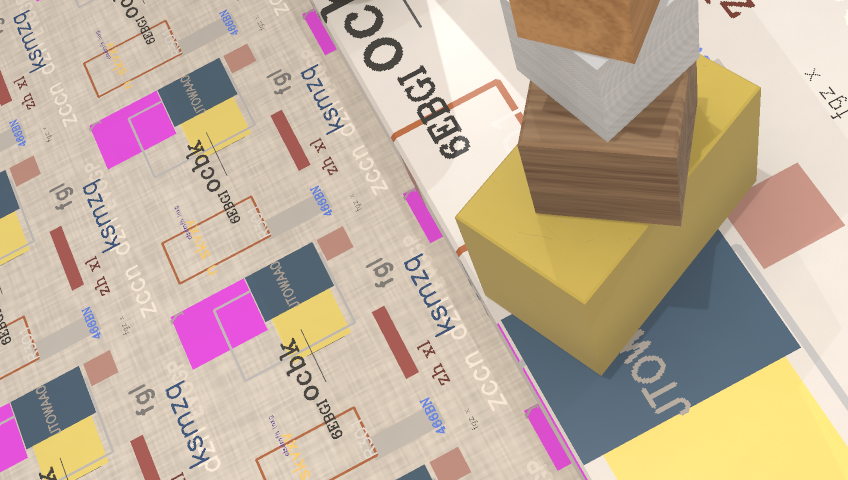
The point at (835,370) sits 50.3 cm from the camera.
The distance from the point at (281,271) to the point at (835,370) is 83.8 cm.
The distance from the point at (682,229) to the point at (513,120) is 11.0 cm.
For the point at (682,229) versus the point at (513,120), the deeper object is the point at (513,120).
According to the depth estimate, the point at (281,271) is 128.7 cm from the camera.
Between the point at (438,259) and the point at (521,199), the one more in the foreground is the point at (521,199).
